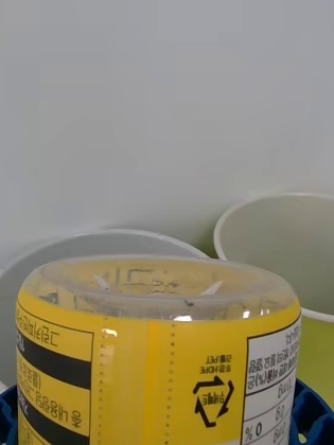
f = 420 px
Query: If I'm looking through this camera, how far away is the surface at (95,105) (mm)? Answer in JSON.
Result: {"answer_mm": 349}
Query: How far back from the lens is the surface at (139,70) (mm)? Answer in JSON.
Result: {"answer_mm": 350}
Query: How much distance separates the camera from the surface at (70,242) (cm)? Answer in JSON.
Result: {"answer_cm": 40.3}
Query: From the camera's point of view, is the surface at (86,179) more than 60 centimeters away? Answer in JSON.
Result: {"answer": false}
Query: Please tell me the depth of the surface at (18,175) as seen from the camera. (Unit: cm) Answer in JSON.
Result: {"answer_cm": 35.3}
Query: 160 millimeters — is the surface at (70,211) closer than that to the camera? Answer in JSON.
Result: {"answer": false}
